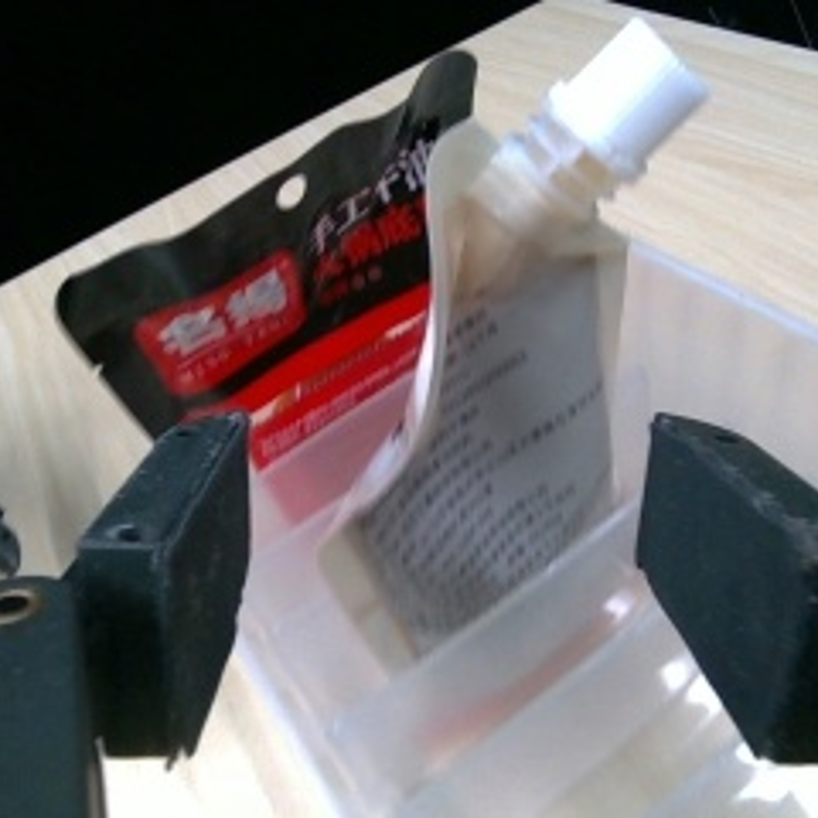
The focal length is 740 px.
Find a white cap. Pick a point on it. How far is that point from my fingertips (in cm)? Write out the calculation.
Where the fingertips would meet: at (432, 452), depth ≈ 11.2 cm
White cap: at (632, 93), depth ≈ 11.4 cm
Ahead = object depth - fingertip depth = 11.4 - 11.2 = 0.2 cm
Right of the fingertips ≈ 3.1 cm
Down from the fingertips ≈ -5.5 cm
Straight-line distance = √(ahead² + right² + down²) = √(0.2² + 3.1² + (-5.5)²) = 6.3 cm
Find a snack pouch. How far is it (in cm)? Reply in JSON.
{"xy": [250, 315], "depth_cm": 19.0}
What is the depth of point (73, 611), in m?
0.063
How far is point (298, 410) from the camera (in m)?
0.213
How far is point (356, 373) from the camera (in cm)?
21.8
